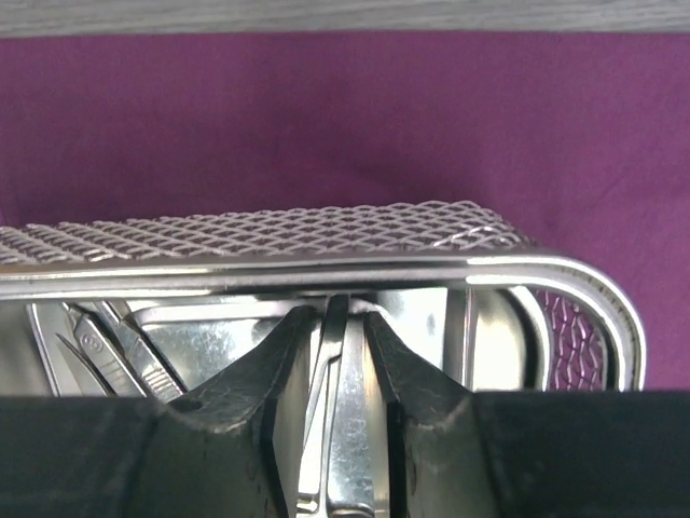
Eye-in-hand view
Query: Range to point (289, 42)? Roughly is fine.
Result: It's 133 millimeters away.
Query: depth of point (57, 311)
Roughly is fine.
Result: Close to 150 millimeters.
Query: From the camera, how far is point (616, 266)? Roughly is fine.
Result: 156 millimeters, roughly.
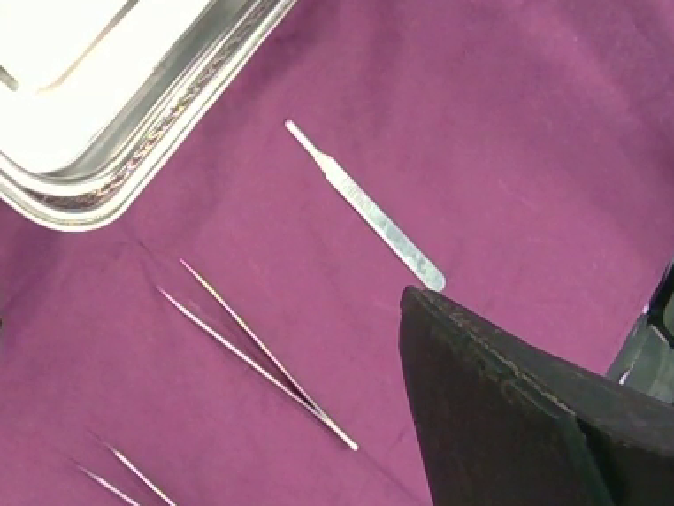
Query: Range to point (605, 107)? Roughly is fine.
Result: It's 480 millimeters away.
Query: depth of point (340, 269)
Roughly is fine.
Result: Close to 381 millimeters.
Query: From the camera, how far is point (236, 393)? Roughly is fine.
Result: 353 millimeters, roughly.
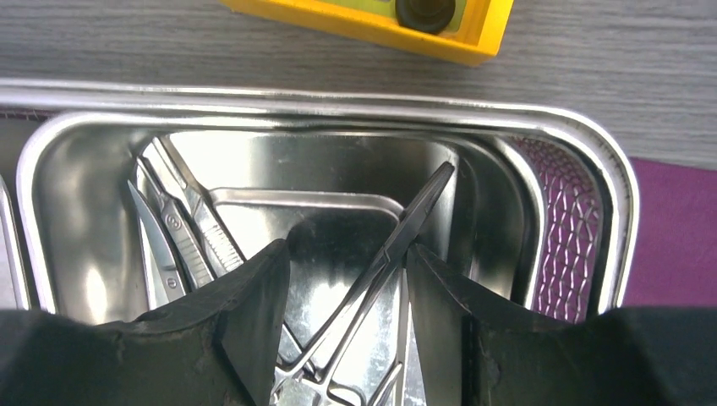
Query: Range to point (264, 244)? Roughly is fine.
Result: It's 158 millimeters away.
Query: depth of point (676, 127)
Roughly is fine.
Result: Close to 137 millimeters.
Query: From the camera, how far is point (621, 260)? Roughly is fine.
Result: 81 millimeters, roughly.
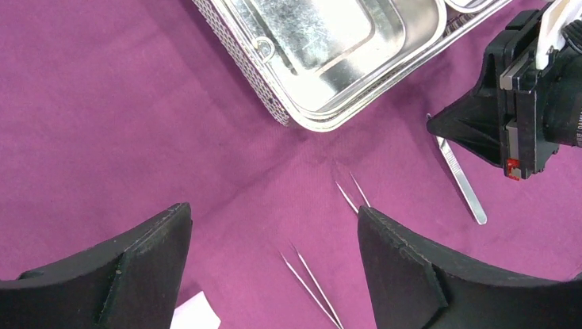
Query: Range to point (85, 112)? Roughly is fine.
Result: It's 261 millimeters away.
Query: depth of point (499, 223)
Roughly is fine.
Result: Close to 363 millimeters.
Query: From the camera, how far is point (204, 150)? Roughly is fine.
Result: 284 millimeters, roughly.
